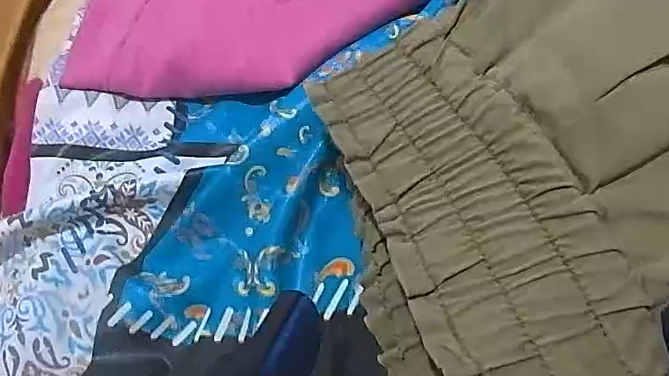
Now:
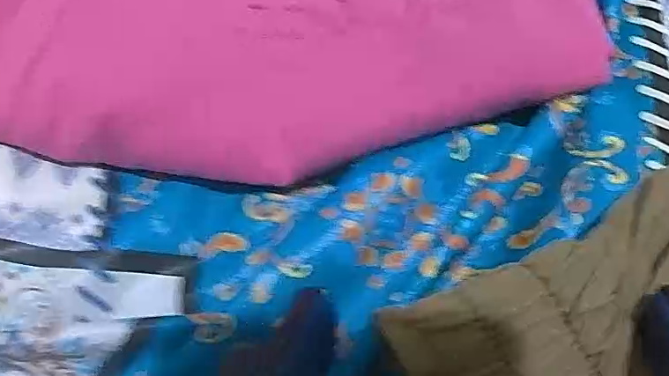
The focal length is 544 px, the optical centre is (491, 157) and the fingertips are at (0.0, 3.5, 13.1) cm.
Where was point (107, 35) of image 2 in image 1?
[169, 20]
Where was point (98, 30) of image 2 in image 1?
[163, 18]
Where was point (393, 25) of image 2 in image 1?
out of view
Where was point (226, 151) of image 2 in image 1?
[251, 70]
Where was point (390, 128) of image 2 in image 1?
[351, 32]
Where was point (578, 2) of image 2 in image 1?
out of view
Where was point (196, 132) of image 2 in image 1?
[231, 64]
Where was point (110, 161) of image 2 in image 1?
[178, 94]
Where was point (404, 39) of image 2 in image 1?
out of view
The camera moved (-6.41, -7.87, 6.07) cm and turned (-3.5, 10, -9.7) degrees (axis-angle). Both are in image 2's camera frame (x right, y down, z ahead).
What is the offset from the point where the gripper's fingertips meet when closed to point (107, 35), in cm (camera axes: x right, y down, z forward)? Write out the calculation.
Match in image 1: (169, 20)
Lens distortion: too large to triangulate
Depth by eye: about 15.7 cm
Right of the camera: about -13.9 cm
Down from the camera: about -4.4 cm
Offset = (right, down, depth) - fingertips = (-13.9, -4.4, 15.7) - (0.0, 3.5, 13.1) = (-13.9, -7.9, 2.6) cm
Between the fingers? no
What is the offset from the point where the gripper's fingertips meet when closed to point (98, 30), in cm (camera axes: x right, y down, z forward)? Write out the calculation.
Match in image 1: (163, 18)
Lens distortion: too large to triangulate
Depth by eye: about 15.6 cm
Right of the camera: about -14.3 cm
Down from the camera: about -4.6 cm
Offset = (right, down, depth) - fingertips = (-14.3, -4.6, 15.6) - (0.0, 3.5, 13.1) = (-14.3, -8.1, 2.5) cm
Between the fingers? no
